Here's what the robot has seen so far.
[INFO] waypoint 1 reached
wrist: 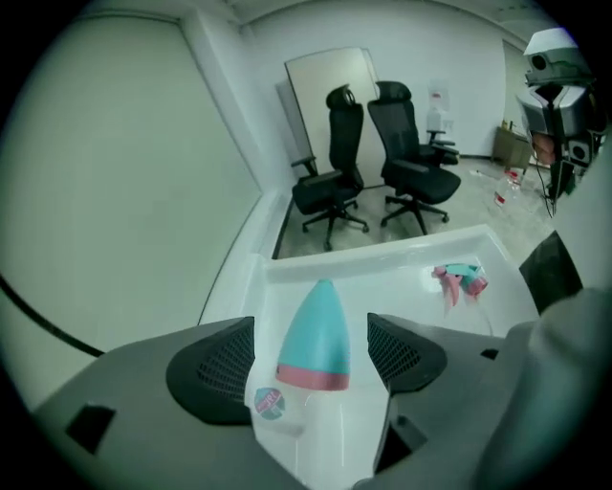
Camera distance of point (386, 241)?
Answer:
about 1.3 m
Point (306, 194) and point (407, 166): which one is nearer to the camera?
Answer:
point (407, 166)
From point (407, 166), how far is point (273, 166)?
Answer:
about 1.5 m
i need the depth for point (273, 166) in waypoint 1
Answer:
about 1.7 m
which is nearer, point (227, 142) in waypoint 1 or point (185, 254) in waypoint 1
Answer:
point (185, 254) in waypoint 1
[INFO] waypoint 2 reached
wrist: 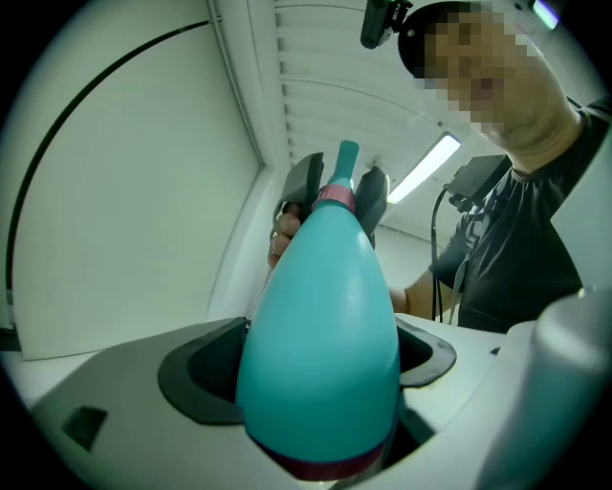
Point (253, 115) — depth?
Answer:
about 1.2 m
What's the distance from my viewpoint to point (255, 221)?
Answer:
about 1.9 m
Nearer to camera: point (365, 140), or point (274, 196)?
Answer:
point (365, 140)
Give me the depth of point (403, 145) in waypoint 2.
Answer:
about 1.4 m
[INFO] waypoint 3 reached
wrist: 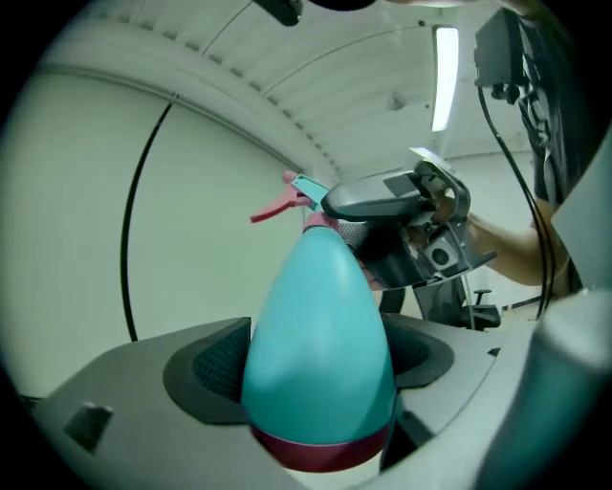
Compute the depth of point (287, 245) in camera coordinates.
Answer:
about 1.6 m
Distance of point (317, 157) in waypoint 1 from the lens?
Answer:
about 1.7 m
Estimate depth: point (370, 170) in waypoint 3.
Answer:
about 2.4 m
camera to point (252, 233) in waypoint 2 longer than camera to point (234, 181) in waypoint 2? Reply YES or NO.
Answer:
YES
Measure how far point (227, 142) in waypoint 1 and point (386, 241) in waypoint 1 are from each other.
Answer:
about 1.8 m
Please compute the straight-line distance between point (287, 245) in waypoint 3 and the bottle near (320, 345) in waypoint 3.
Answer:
about 1.6 m
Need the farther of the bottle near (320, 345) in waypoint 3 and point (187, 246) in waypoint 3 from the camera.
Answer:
point (187, 246) in waypoint 3
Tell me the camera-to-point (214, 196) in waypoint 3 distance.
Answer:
about 1.0 m
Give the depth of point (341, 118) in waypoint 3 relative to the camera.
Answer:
about 1.5 m
